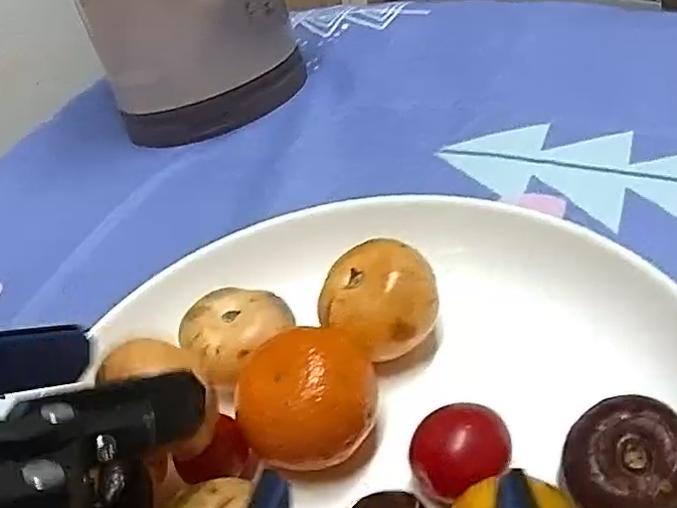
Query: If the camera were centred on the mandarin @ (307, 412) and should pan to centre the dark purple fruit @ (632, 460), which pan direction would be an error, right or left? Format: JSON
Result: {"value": "left"}
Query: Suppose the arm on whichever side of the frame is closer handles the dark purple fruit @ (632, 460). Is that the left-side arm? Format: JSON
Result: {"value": "no"}
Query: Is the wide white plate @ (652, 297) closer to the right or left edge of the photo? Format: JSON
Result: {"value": "right"}
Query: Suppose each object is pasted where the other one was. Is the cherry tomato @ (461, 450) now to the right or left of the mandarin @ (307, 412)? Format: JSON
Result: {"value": "left"}
